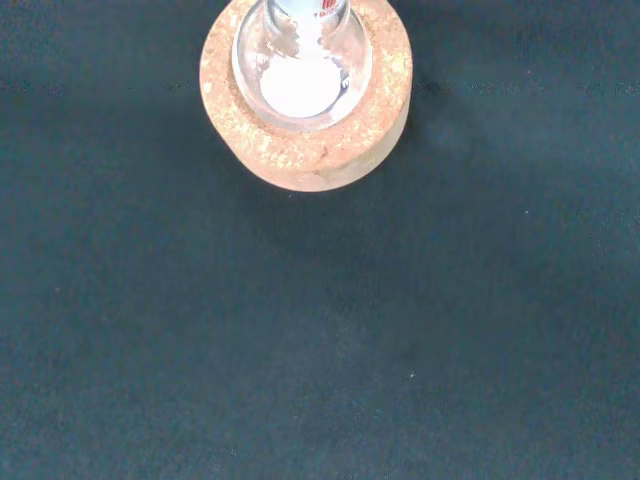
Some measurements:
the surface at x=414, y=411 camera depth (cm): 22.6
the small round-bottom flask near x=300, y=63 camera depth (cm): 20.1
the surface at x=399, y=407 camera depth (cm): 22.7
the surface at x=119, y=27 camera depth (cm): 26.5
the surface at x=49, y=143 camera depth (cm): 25.8
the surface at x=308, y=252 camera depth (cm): 24.0
